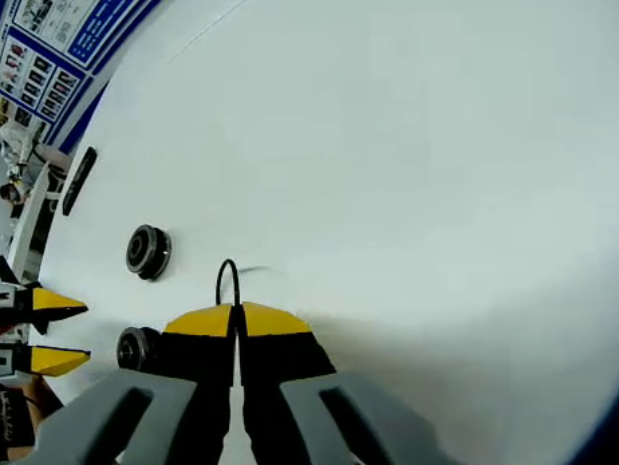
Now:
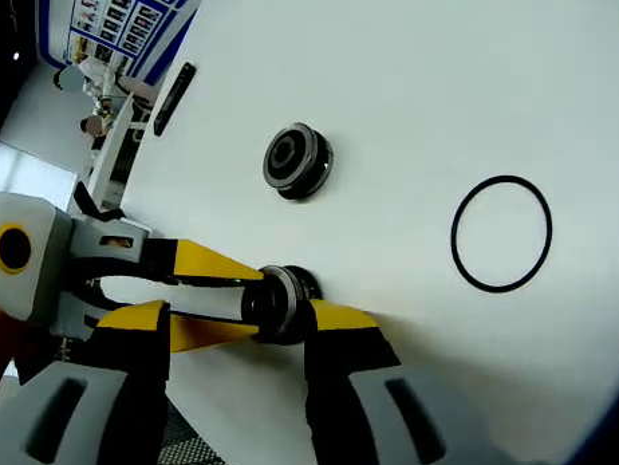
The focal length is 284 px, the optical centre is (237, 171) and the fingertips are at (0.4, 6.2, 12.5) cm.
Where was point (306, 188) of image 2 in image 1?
[153, 272]
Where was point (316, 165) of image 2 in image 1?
[156, 256]
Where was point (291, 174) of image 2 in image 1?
[140, 263]
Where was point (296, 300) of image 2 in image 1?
[144, 351]
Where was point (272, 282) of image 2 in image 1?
[130, 338]
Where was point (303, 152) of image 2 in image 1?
[147, 246]
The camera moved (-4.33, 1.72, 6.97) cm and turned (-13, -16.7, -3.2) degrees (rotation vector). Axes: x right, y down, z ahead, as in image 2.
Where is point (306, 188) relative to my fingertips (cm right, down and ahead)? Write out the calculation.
In image 1: (153, 272)
Lens distortion: too large to triangulate
Depth by eye ≈ 15.4 cm
Right of the camera = (x − centre x) × depth ÷ focal length = (306 − 237) × 15.4 ÷ 284 = 3.7 cm
Down from the camera = (y − centre y) × depth ÷ focal length = (188 − 171) × 15.4 ÷ 284 = 0.9 cm
Offset = (right, down, depth) − fingertips = (3.7, 0.9, 15.4) − (0.4, 6.2, 12.5) = (3.3, -5.3, 2.9) cm
Between the fingers? no
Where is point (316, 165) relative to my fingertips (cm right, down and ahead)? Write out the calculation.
In image 1: (156, 256)
Lens distortion: too large to triangulate
Depth by eye ≈ 14.8 cm
Right of the camera ≈ 4.3 cm
Down from the camera ≈ -0.3 cm
Offset = (right, down, depth) − fingertips = (4.3, -0.3, 14.8) − (0.4, 6.2, 12.5) = (3.9, -6.5, 2.3) cm
Between the fingers? no
